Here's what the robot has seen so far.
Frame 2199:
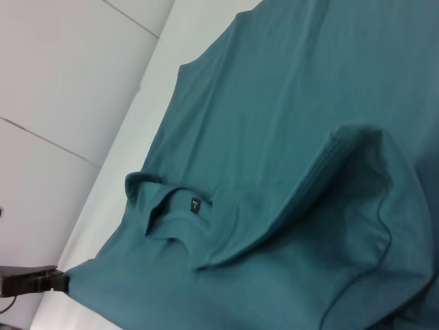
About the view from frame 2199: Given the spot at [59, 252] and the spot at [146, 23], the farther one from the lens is the spot at [146, 23].
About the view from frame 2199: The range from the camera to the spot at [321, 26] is 421 mm.
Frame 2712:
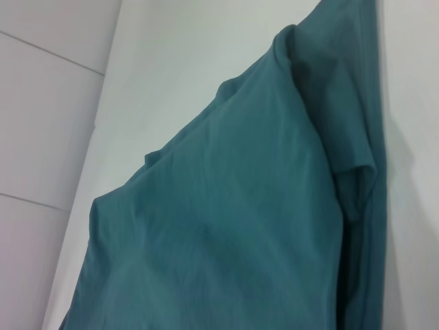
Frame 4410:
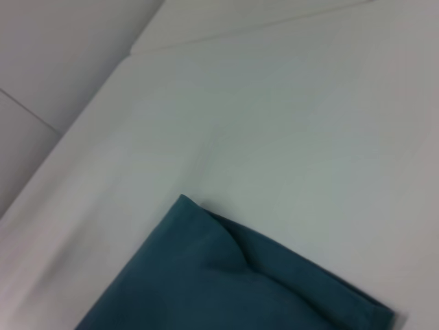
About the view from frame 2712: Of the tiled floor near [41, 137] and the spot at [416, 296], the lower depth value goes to the spot at [416, 296].
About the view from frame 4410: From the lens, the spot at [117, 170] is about 585 mm away.
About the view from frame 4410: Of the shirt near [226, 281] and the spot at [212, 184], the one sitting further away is the spot at [212, 184].
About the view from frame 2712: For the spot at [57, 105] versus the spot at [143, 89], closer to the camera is the spot at [143, 89].
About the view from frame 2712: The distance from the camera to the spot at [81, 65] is 1165 mm.
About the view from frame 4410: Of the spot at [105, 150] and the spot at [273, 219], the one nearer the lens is the spot at [273, 219].
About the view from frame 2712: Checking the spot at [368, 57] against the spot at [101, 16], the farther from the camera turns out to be the spot at [101, 16].
